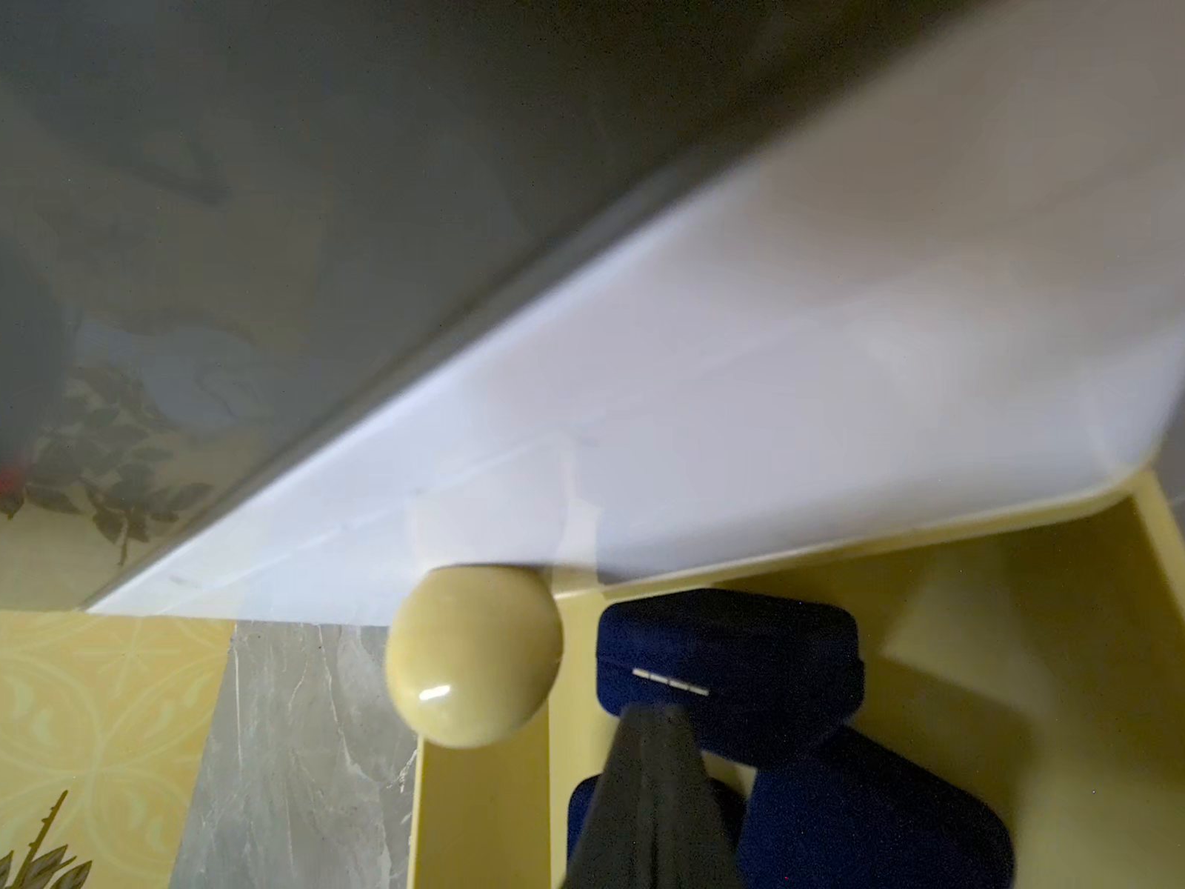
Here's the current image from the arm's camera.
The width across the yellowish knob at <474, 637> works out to 3 cm.
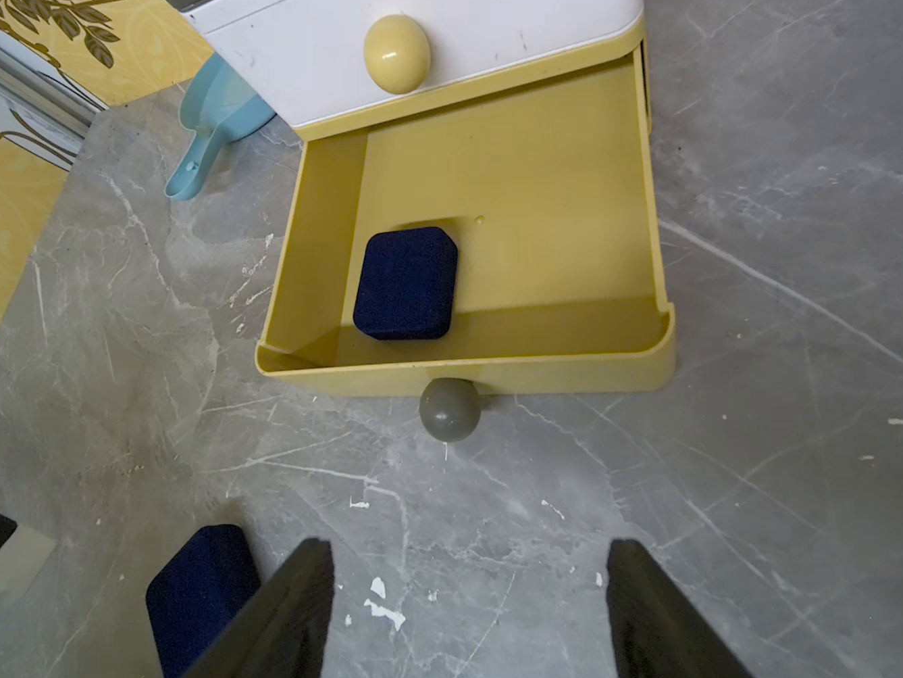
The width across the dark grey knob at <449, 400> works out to 3 cm.
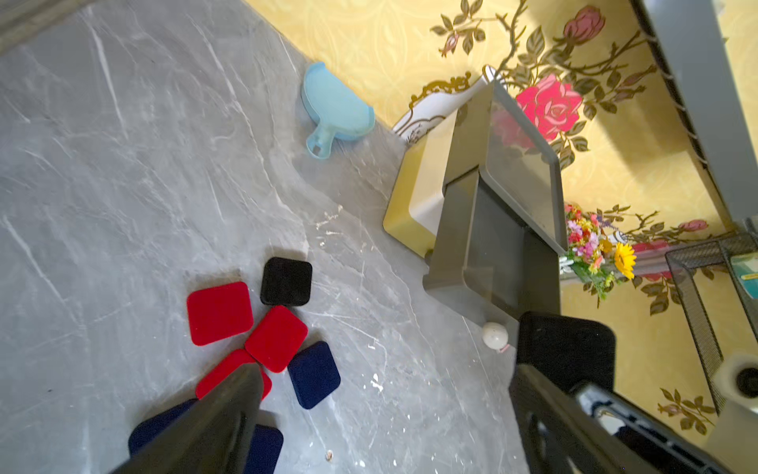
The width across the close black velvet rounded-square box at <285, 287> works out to 6 cm.
